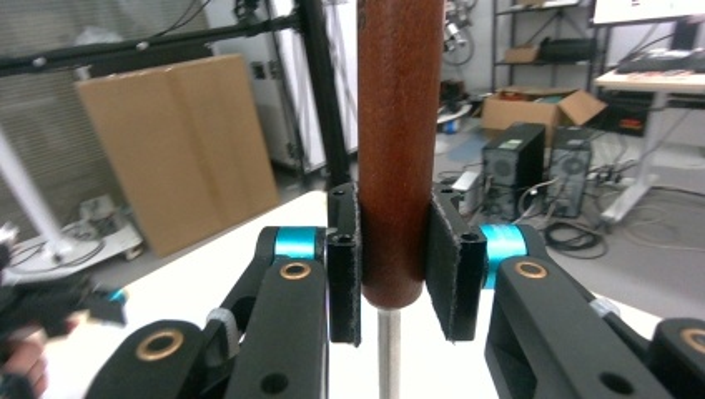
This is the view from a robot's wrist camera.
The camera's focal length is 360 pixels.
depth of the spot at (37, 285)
Around 30.2 centimetres
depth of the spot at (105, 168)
Around 222.6 centimetres
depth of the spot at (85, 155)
Around 214.6 centimetres
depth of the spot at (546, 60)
Around 269.0 centimetres
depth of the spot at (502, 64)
Around 295.5 centimetres
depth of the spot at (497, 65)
Around 305.0 centimetres
